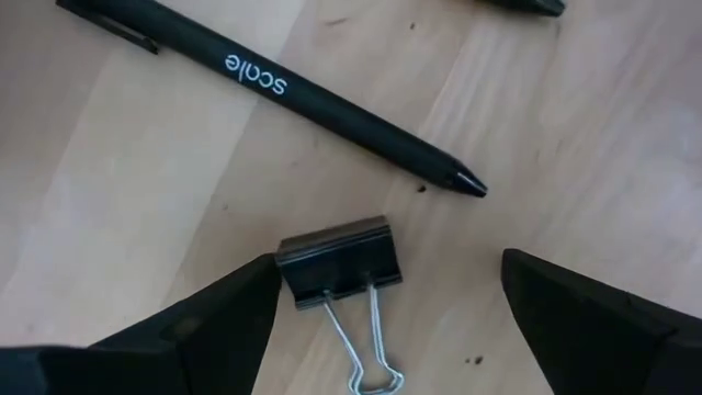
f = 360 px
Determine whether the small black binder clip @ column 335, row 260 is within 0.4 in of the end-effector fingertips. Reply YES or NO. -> NO.
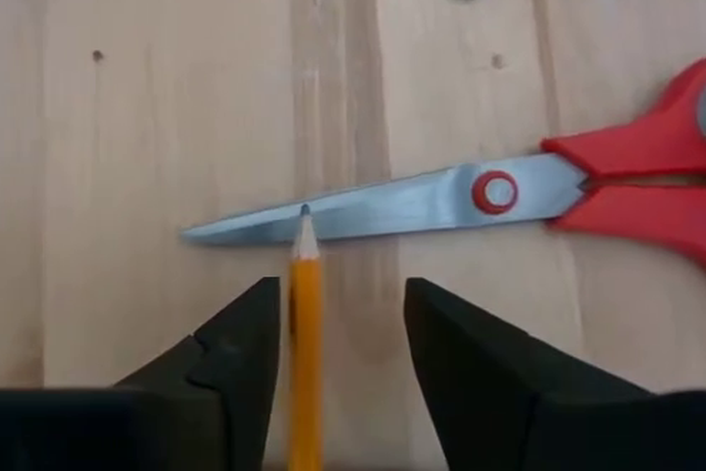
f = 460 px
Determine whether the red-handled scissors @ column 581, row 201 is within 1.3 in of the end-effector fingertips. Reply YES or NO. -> NO.
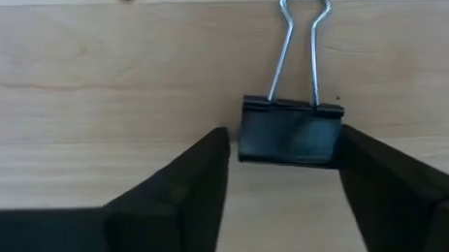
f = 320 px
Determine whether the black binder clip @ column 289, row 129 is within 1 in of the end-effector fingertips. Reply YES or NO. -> YES.
